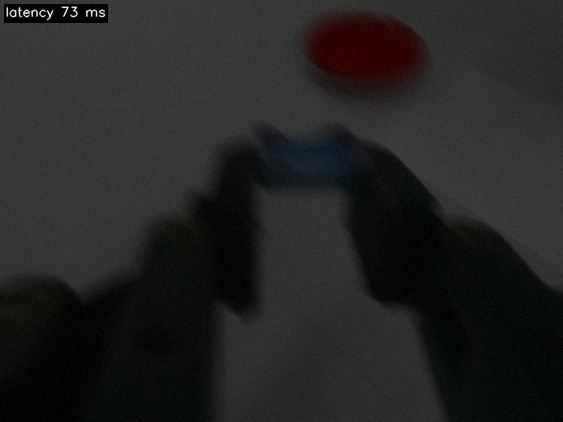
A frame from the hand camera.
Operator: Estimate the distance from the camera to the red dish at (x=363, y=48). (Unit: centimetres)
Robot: Approx. 25.0 cm
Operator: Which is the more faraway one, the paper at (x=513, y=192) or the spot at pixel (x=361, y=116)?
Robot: The spot at pixel (x=361, y=116)
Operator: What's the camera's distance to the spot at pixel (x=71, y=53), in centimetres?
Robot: Approx. 27.3 cm
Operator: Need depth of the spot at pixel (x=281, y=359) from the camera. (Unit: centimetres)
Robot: Approx. 14.5 cm
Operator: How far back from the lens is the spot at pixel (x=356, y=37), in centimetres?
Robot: Approx. 25.7 cm
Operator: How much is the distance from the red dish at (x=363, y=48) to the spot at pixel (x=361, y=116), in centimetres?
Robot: Approx. 5.6 cm
